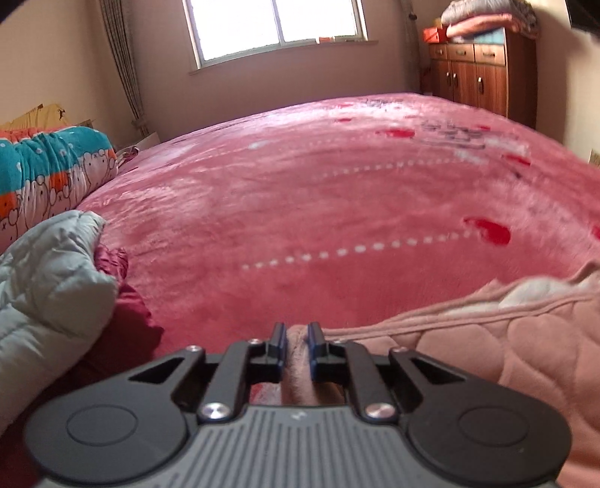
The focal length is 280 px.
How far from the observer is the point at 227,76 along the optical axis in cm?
172.0

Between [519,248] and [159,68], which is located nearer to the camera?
[519,248]

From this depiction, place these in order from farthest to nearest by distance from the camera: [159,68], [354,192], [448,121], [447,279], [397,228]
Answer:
[159,68], [448,121], [354,192], [397,228], [447,279]

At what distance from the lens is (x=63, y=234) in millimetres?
180

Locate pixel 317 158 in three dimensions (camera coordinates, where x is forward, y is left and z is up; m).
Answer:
(0.474, -0.035, 0.189)

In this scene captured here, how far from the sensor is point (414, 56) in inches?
61.09

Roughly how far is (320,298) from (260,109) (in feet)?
6.774

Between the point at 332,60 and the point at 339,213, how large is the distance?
197.5 centimetres

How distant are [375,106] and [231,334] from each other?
912 mm

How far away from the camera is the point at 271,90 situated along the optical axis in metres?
1.802

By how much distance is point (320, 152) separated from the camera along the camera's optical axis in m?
0.492

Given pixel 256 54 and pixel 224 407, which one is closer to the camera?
pixel 224 407

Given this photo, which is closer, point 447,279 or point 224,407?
point 224,407

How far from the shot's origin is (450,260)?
235mm

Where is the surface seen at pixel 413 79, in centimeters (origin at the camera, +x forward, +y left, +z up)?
(169.6, -89.8, 143.8)

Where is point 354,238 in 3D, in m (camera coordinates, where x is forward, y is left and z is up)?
(0.289, -0.059, 0.028)

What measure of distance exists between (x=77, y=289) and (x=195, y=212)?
0.277 metres

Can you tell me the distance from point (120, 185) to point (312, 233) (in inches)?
26.61

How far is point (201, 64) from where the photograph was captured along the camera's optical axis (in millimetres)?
1649

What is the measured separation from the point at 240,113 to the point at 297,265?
2043 millimetres

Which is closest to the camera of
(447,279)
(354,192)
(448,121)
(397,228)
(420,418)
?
(420,418)

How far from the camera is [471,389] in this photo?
2.44 inches

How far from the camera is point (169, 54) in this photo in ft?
5.074
